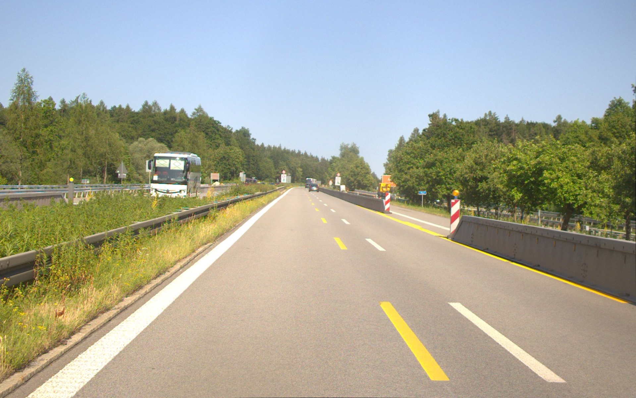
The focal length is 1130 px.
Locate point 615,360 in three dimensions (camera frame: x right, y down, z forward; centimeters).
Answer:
(272, 149, 1032)

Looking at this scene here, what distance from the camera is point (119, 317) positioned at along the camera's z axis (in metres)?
12.5

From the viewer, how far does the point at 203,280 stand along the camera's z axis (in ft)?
58.5

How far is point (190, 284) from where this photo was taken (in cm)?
1711

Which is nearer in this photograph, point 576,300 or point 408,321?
point 408,321

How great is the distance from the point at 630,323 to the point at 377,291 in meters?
4.56

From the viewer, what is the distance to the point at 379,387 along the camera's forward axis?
8797mm

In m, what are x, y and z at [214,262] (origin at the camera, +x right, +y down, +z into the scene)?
(-1.91, 1.28, 21.48)

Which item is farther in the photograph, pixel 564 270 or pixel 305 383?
pixel 564 270

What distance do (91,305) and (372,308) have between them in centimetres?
392

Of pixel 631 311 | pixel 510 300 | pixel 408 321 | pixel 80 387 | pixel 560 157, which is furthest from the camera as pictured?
pixel 560 157

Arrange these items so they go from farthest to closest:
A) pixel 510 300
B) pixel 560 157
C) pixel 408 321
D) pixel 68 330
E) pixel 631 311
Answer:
pixel 560 157 → pixel 510 300 → pixel 631 311 → pixel 408 321 → pixel 68 330

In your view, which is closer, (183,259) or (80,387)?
(80,387)

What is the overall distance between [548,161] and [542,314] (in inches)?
1423

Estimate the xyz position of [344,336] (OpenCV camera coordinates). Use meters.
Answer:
(0.29, 1.44, 11.65)

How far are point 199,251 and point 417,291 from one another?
626cm

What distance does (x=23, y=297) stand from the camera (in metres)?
10.1

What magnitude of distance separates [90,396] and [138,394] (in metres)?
0.35

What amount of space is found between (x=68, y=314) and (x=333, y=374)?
3.09m

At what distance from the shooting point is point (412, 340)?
37.5 feet

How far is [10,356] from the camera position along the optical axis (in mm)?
8395

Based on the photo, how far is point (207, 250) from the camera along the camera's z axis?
2345cm

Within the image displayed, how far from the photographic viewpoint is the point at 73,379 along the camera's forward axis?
29.1 feet
